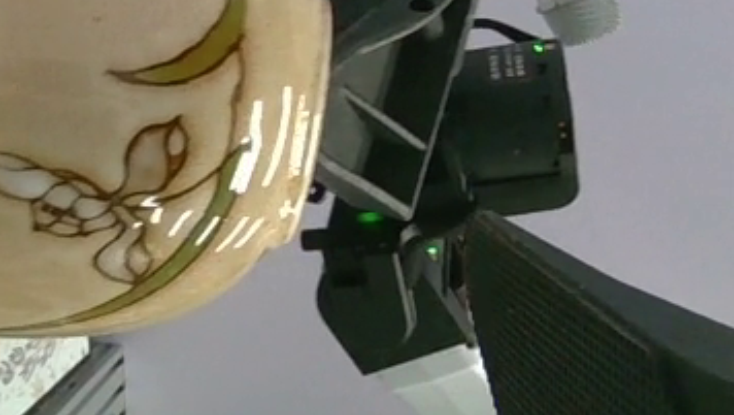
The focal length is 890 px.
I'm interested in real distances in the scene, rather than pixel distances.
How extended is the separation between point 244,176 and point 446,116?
0.726 feet

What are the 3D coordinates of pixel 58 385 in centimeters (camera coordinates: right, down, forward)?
(-28.8, 16.7, 81.4)

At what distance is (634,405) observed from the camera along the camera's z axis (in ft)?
0.310

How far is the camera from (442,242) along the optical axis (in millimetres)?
414

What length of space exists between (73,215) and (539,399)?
81 mm

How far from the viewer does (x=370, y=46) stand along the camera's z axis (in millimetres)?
261

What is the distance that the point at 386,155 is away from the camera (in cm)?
28.4

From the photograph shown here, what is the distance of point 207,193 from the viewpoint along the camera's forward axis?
0.159 m

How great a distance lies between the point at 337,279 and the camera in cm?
40.6

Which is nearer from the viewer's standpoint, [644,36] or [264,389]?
[644,36]

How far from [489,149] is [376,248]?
0.066 metres

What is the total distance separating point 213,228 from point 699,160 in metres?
0.738

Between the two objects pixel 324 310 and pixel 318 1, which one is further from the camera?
pixel 324 310

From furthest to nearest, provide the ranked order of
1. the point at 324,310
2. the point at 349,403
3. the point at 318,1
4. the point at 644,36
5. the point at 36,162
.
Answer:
the point at 349,403, the point at 644,36, the point at 324,310, the point at 318,1, the point at 36,162

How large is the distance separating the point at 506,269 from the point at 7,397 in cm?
65.8

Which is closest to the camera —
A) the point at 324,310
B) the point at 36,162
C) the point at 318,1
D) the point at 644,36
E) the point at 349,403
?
the point at 36,162

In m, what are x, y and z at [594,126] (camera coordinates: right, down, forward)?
(0.198, -0.074, 0.830)

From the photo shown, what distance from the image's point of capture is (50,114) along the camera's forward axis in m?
0.144

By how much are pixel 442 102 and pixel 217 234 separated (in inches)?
5.62

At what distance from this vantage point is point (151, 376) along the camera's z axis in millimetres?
951

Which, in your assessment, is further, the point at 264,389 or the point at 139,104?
the point at 264,389

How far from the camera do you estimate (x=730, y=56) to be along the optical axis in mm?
806

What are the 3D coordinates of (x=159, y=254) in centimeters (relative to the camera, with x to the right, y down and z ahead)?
(-3.8, 0.9, 16.1)
